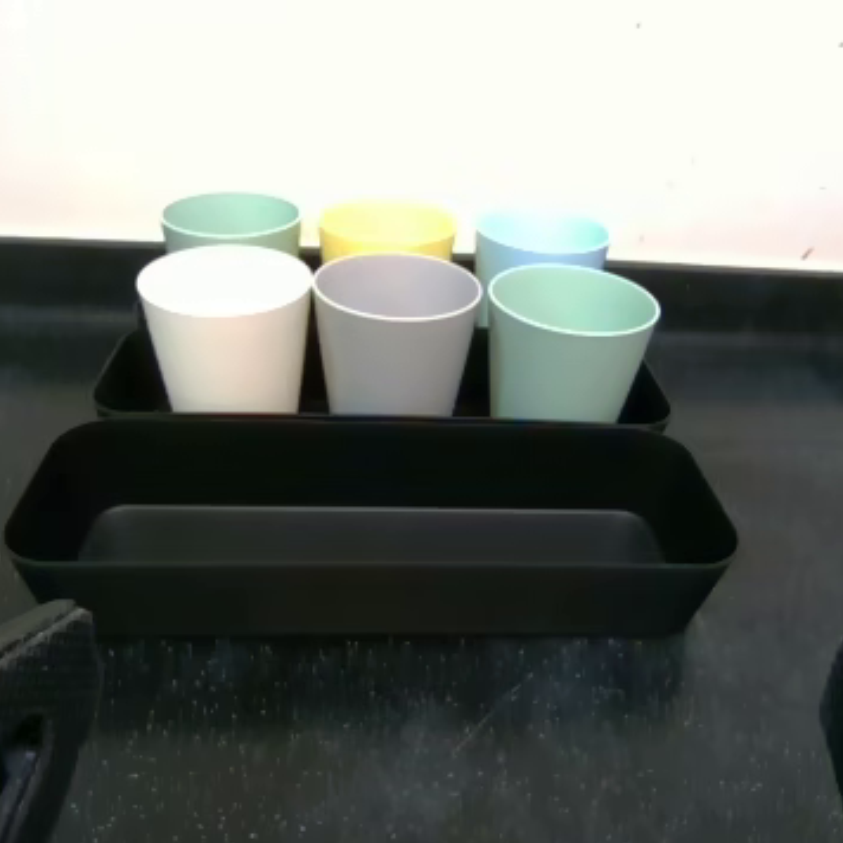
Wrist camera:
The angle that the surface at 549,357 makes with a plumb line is 4 degrees.
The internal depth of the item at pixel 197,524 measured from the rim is 43 millimetres.
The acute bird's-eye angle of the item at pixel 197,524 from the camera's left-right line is 4 degrees.
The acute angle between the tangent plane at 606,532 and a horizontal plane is 3 degrees.
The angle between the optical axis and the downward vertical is 57 degrees.
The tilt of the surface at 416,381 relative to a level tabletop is 87 degrees.
